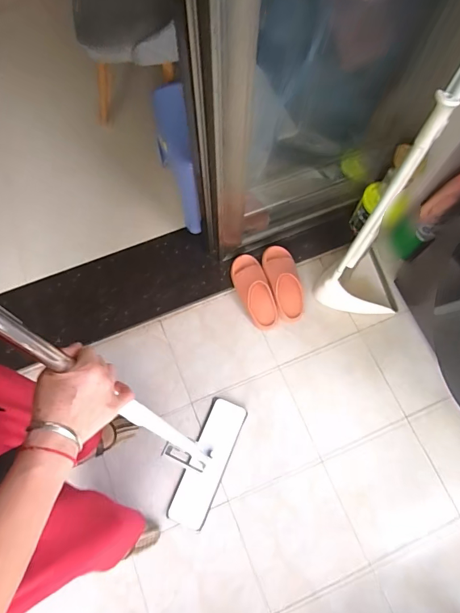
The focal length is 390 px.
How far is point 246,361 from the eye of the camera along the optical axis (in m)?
1.24

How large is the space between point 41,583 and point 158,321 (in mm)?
849

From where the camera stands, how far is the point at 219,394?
1201 millimetres

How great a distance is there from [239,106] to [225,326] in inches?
26.22

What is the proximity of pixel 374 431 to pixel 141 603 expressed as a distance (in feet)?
2.60

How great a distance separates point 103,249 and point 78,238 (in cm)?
10.7

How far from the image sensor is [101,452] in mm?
1098

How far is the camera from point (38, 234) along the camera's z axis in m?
1.35

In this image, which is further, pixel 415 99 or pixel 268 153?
pixel 268 153

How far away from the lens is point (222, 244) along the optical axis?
130.1 centimetres

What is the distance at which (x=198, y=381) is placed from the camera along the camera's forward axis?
121.0cm

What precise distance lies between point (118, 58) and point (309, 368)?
3.552 ft

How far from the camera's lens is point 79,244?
1.35 meters

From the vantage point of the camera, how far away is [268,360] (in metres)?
1.23

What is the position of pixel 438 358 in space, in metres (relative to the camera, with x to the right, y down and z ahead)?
(0.670, 0.167, 1.243)

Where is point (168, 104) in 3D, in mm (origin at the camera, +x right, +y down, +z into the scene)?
(-180, -596, 1135)

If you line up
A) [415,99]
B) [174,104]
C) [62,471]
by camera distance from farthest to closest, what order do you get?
[174,104]
[415,99]
[62,471]

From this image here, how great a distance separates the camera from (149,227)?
1.36 m

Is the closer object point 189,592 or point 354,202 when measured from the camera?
point 189,592

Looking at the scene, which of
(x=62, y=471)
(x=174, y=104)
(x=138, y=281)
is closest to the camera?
(x=62, y=471)

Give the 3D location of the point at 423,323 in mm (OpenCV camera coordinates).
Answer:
(638, 57, 1273)

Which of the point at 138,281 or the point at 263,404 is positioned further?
the point at 138,281

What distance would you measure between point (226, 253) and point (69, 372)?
36.78 inches
